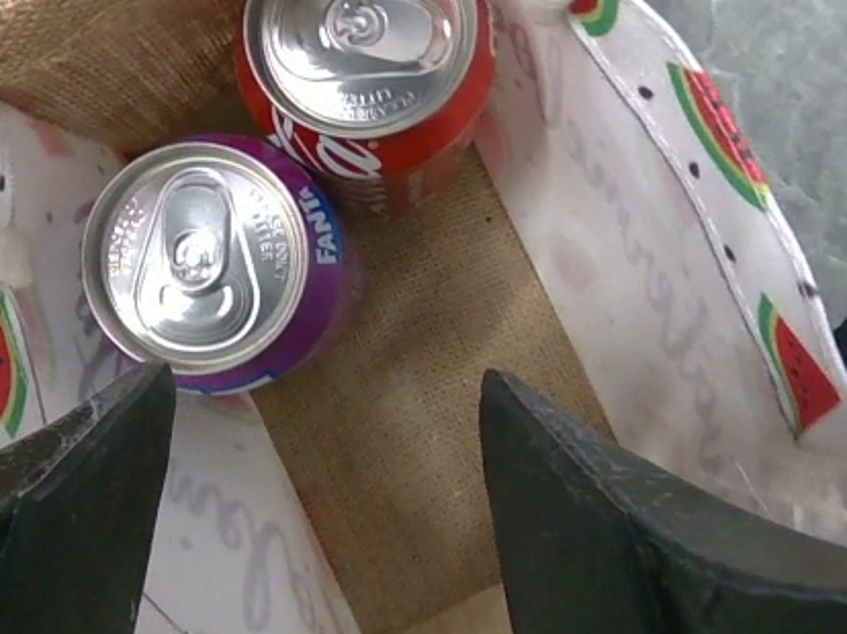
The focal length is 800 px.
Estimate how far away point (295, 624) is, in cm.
20.5
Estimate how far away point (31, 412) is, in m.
0.180
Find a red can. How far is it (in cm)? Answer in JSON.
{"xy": [365, 58], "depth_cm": 18.4}
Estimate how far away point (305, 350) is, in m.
0.197
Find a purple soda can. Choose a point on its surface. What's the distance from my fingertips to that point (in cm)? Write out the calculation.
Where the fingertips would meet: pixel (339, 384), depth: about 14.9 cm
Purple soda can: pixel (219, 268), depth: about 18.4 cm
Ahead = object depth - fingertip depth = 18.4 - 14.9 = 3.5 cm
Right of the fingertips: about -2.7 cm
Down from the fingertips: about -2.2 cm
Distance = sqrt(ahead^2 + right^2 + down^2) = sqrt(3.5^2 + (-2.7)^2 + (-2.2)^2) = 4.9 cm
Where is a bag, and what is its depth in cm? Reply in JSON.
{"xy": [610, 258], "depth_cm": 22.7}
